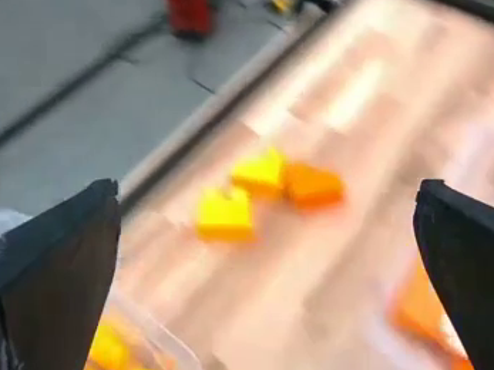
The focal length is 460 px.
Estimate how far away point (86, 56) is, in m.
2.027
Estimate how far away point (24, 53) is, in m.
2.078
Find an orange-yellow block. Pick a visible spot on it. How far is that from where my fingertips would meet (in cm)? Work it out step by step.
Where the fingertips would meet: pixel (270, 200), depth ≈ 11.0 cm
Orange-yellow block: pixel (225, 224), depth ≈ 52.8 cm
Ahead = object depth - fingertip depth = 52.8 - 11.0 = 41.8 cm
Right of the fingertips ≈ -1.2 cm
Down from the fingertips ≈ 10.0 cm
Distance = √(ahead² + right² + down²) = √(41.8² + (-1.2)² + 10.0²) = 43.0 cm
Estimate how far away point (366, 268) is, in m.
0.513
